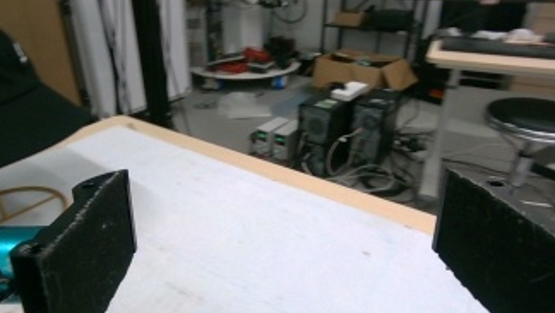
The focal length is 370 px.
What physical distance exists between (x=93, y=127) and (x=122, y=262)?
0.769 m

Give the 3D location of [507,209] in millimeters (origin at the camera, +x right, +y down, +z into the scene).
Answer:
(46, 11, 79)

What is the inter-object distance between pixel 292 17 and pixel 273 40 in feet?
0.878

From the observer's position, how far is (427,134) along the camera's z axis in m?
2.297

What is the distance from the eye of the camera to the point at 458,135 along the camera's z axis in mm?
2368

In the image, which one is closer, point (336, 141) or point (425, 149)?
point (336, 141)

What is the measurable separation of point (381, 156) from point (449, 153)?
1.564 ft

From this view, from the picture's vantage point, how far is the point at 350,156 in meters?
1.947

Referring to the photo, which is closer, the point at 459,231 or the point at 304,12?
the point at 459,231

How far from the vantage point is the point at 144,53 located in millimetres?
1497

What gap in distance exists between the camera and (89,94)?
209.3cm

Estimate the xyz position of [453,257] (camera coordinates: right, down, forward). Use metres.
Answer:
(0.044, 0.026, 0.097)

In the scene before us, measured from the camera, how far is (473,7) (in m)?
1.623

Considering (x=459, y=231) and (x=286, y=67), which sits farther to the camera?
(x=286, y=67)

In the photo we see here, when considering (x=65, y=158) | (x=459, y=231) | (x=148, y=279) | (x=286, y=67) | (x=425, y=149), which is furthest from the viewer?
(x=286, y=67)

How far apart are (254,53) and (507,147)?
1.954 metres

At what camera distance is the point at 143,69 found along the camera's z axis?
1536 mm

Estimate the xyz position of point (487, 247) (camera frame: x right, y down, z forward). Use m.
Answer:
(0.046, 0.020, 0.085)

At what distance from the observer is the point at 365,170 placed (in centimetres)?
190.9

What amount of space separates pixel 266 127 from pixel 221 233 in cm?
160.3

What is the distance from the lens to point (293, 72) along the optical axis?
136.13 inches

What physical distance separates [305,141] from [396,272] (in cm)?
141.8

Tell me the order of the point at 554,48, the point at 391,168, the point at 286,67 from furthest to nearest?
the point at 286,67 > the point at 391,168 > the point at 554,48
